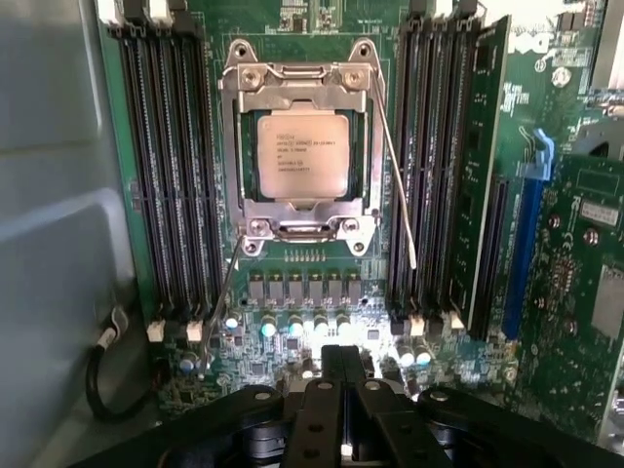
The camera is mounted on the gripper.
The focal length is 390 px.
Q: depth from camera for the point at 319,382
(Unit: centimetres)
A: 10.9 centimetres.
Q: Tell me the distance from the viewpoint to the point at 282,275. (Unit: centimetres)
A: 20.7 centimetres.
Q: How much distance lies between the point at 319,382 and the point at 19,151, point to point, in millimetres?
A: 124 millimetres.
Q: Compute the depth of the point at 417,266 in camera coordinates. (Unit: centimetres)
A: 20.2 centimetres.
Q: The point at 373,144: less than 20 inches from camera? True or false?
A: True.
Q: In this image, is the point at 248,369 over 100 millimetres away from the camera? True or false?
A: True.
